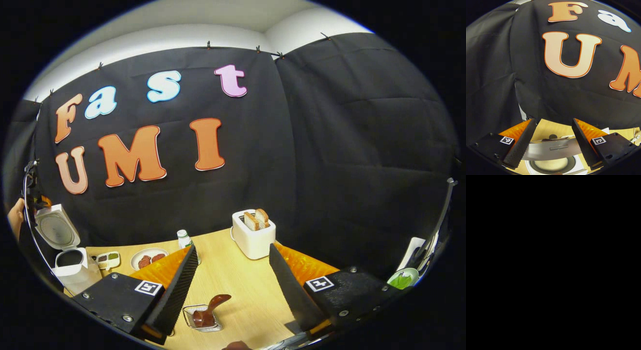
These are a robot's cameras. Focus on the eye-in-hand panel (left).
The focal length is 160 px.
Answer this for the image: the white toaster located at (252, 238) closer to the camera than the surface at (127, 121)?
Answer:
yep
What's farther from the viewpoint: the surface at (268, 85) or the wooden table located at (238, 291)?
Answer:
the surface at (268, 85)
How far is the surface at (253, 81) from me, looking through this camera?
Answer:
82.2 centimeters
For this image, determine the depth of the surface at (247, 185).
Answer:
88.2 centimeters
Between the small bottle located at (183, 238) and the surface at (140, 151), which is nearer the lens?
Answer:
the small bottle located at (183, 238)
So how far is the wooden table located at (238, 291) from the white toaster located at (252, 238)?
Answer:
22.2 centimeters
